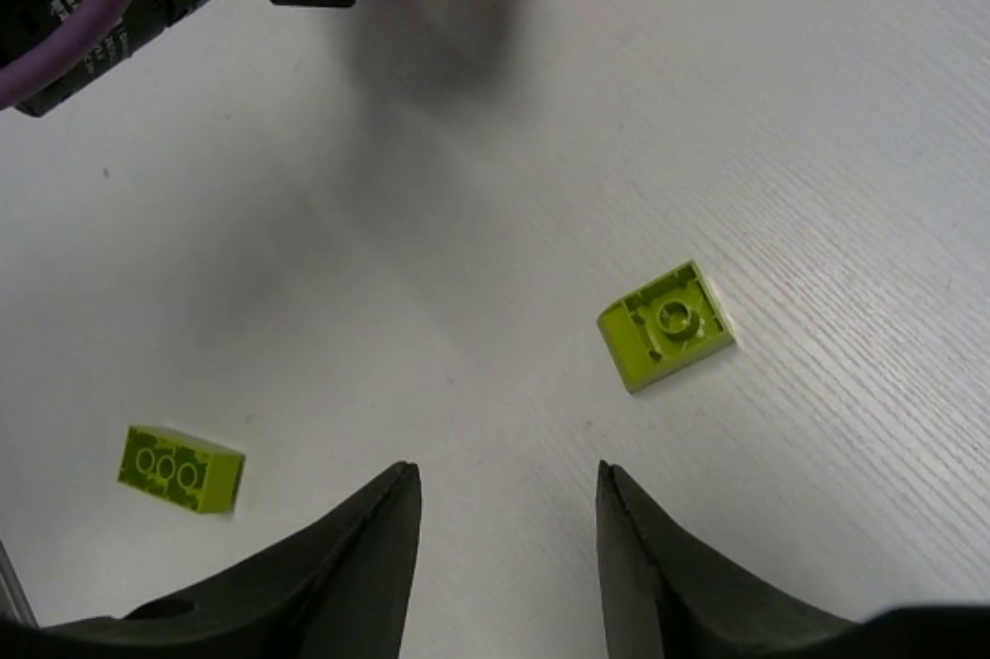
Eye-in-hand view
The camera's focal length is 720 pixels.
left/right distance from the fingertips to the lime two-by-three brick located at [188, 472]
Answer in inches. Roughly 6.9 in to the left.
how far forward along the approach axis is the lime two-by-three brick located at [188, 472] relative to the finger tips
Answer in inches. 4.8 in ahead.
